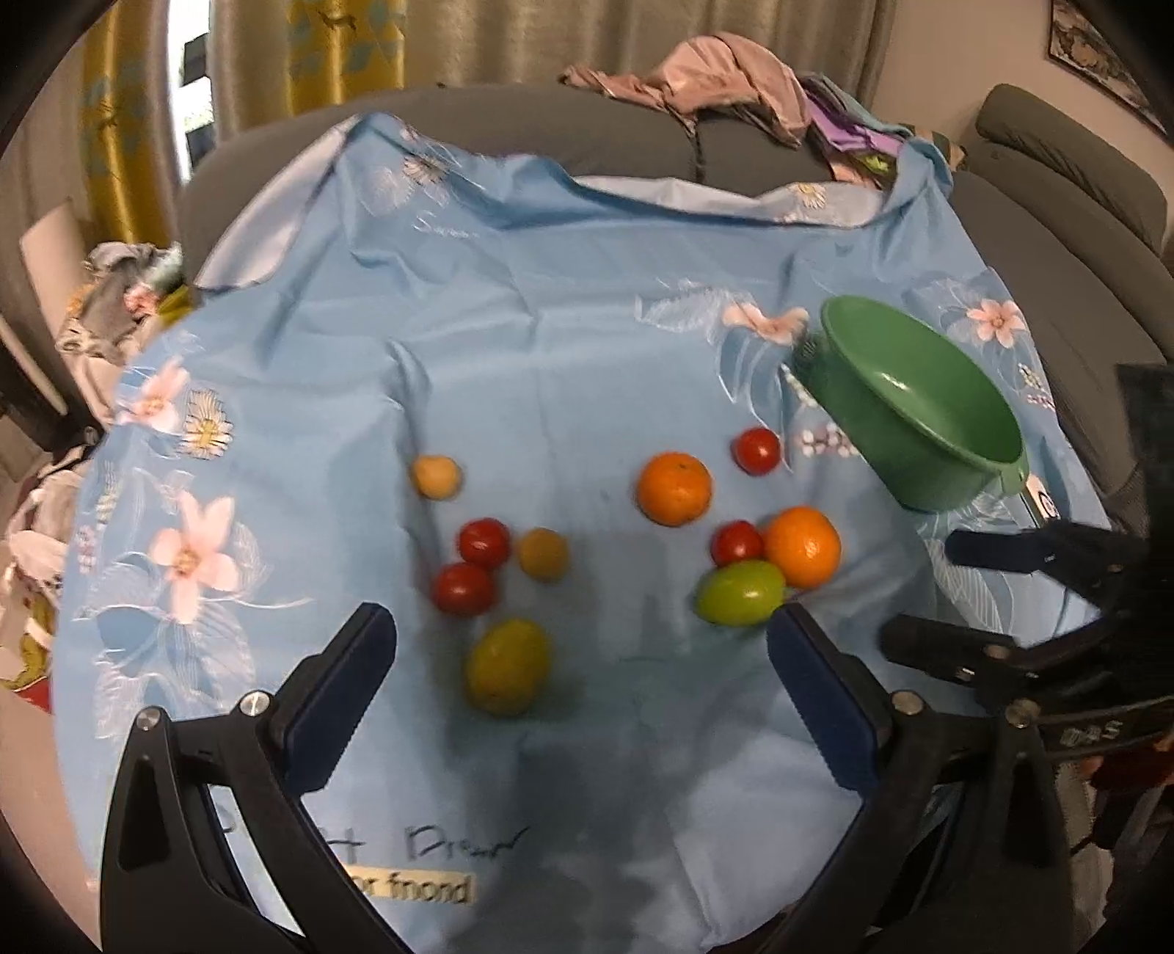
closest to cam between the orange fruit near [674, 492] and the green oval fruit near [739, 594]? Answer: the green oval fruit
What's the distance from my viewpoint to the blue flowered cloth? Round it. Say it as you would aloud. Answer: fifteen inches
